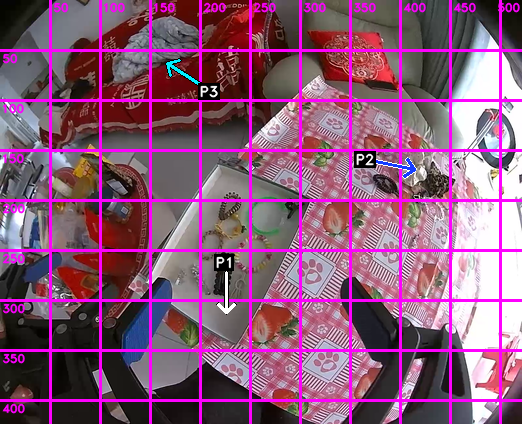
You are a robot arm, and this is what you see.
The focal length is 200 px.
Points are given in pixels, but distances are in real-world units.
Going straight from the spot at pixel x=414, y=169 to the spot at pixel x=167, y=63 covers 147.8 centimeters.
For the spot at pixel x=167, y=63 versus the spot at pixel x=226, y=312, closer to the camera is the spot at pixel x=226, y=312.
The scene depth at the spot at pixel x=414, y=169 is 35.7 centimeters.
